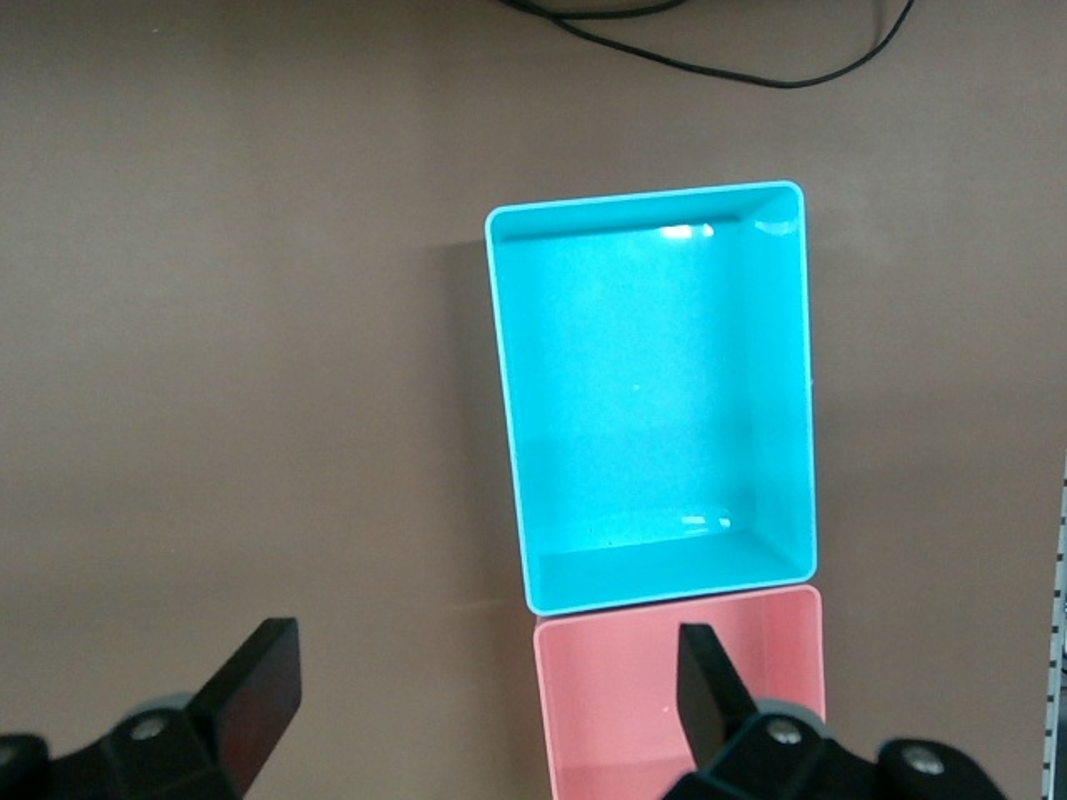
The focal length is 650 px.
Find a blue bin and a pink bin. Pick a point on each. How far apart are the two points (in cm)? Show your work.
Blue bin: pixel (651, 312), depth ≈ 58.7 cm
Pink bin: pixel (606, 665), depth ≈ 62.8 cm
Offset across the image ≈ 34.1 cm
Depth offset = 62.8 - 58.7 = 4.1 cm
Total distance = √(offset across the image² + depth offset²) = √(34.1² + 4.1²) = 34.3 cm
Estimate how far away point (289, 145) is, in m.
0.55
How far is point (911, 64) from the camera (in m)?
0.57
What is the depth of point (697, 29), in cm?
55.6
